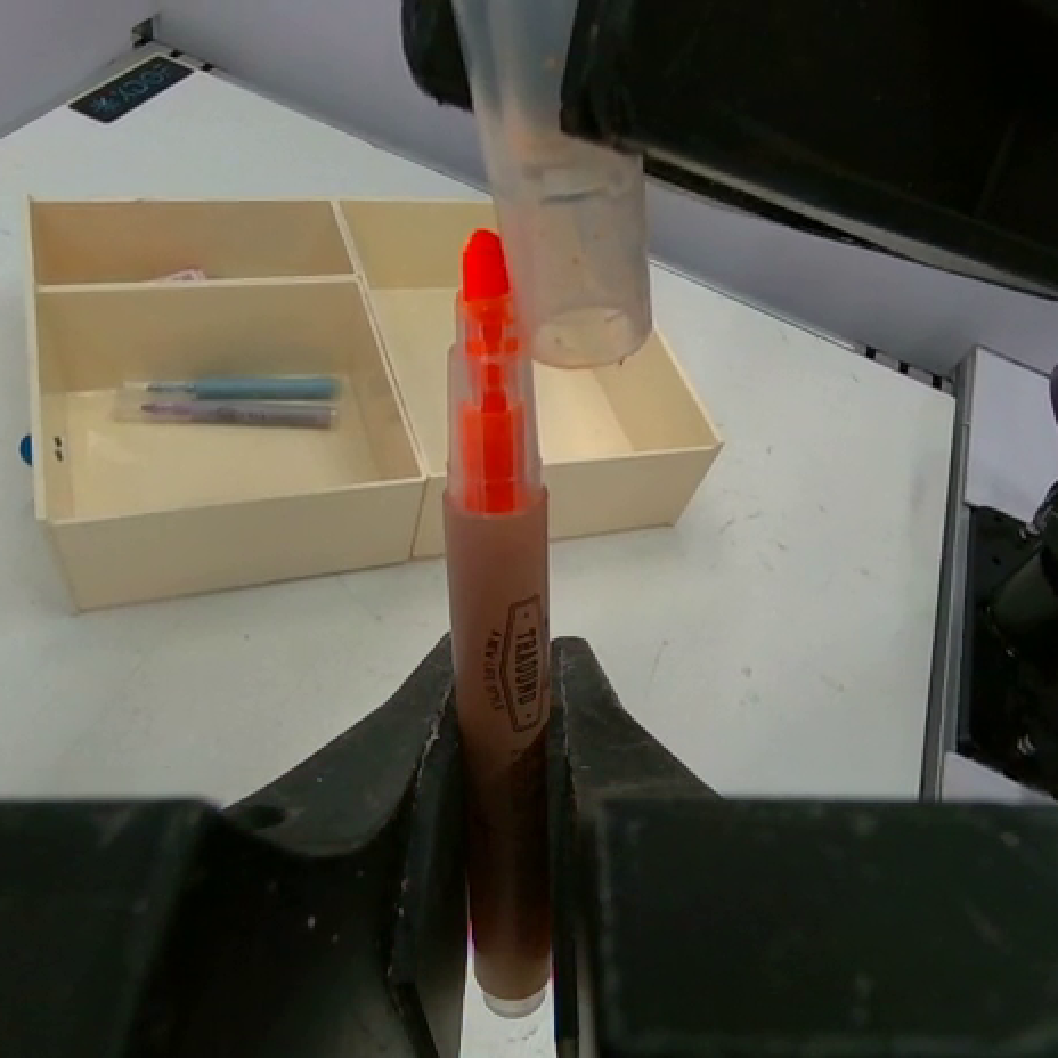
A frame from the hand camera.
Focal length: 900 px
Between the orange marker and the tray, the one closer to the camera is the orange marker.
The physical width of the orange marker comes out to 0.011 metres.
